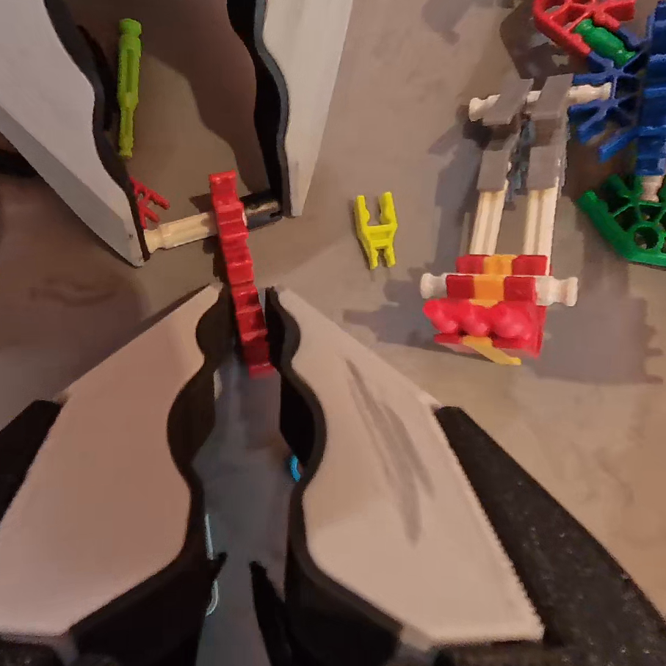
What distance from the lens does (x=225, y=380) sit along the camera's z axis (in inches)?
6.00

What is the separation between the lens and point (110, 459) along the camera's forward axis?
0.263ft

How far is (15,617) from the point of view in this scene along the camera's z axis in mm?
59

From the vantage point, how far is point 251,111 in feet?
0.54

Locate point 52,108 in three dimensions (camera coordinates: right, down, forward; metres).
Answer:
(-0.054, -0.042, 0.107)

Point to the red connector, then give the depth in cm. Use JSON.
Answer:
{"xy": [239, 275], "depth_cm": 14.3}

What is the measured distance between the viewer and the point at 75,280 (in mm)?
148

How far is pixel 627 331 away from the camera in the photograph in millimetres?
175

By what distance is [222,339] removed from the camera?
12.1 centimetres

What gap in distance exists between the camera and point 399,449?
0.292 ft
